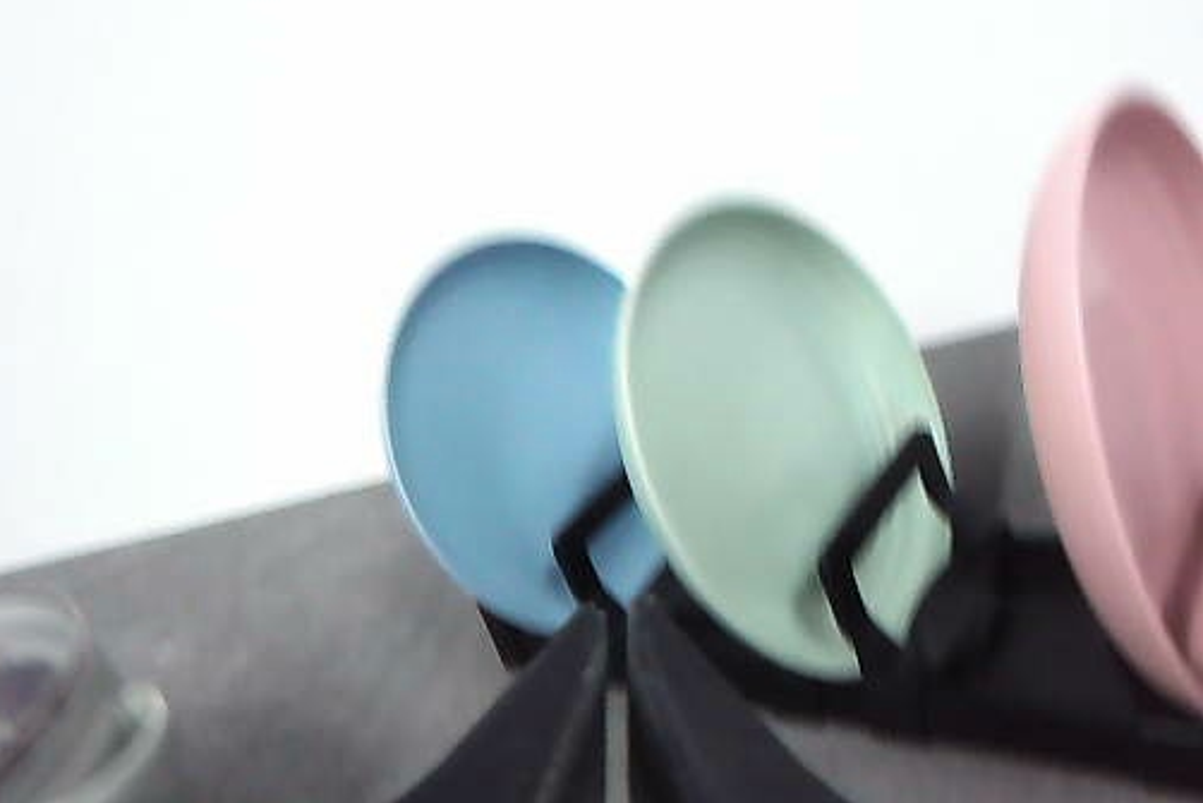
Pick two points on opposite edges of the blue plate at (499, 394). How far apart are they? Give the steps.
Actual span ≈ 18.9 cm
Edges: (500, 614), (505, 240)
Span in pixels = √((505 − 500)² + (614 − 240)²) = 374 px
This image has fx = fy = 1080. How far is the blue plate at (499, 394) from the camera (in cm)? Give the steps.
Distance = focal length × actual span / span in pixels = 1080 × 18.9 / 374 = 54.6 cm
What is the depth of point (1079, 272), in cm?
29.5
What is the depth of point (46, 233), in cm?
86.5
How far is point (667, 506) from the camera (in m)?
0.397
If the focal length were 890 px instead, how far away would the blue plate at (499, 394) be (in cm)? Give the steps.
Distance = focal length × actual span / span in pixels = 890 × 18.9 / 374 = 45.0 cm
